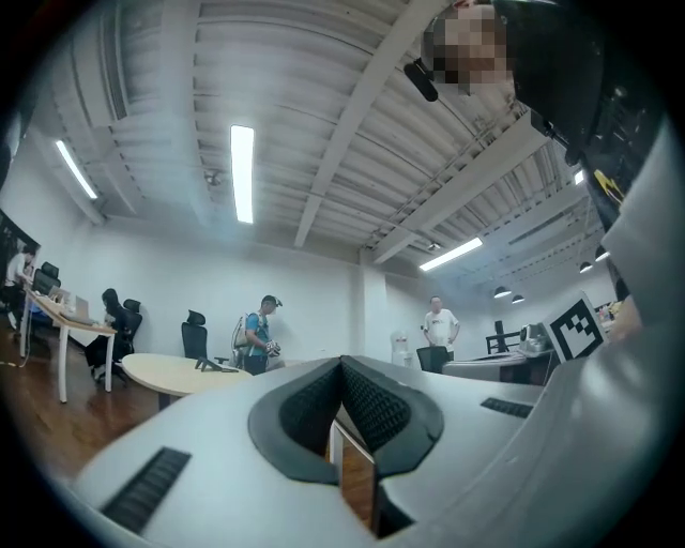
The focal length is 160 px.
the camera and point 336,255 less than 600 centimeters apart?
yes
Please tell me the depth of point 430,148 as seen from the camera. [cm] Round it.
The depth is 142 centimeters.
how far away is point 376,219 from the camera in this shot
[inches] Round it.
Close to 103 inches.
